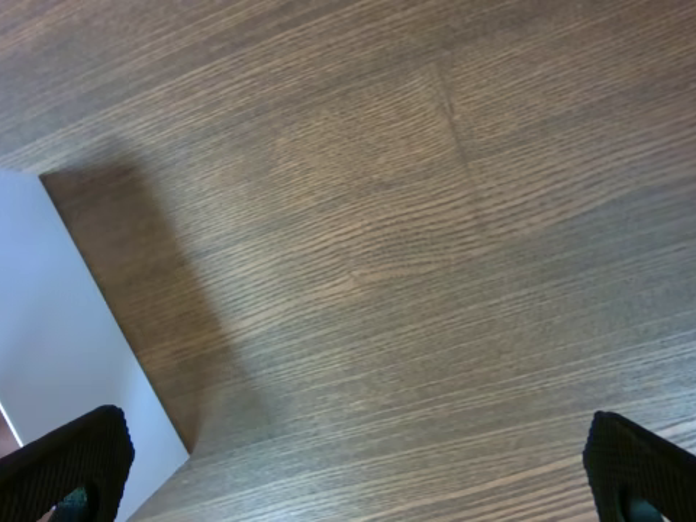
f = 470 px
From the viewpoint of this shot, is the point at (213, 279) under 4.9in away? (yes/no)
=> no
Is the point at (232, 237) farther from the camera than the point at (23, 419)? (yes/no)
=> yes
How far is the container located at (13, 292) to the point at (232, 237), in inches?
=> 4.2in
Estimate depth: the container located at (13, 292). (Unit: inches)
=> 8.8in
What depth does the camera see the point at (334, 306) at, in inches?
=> 10.2in
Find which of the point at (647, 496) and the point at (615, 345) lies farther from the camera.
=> the point at (615, 345)
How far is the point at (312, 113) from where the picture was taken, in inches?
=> 10.1in
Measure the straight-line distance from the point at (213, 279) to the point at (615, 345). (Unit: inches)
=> 8.7in
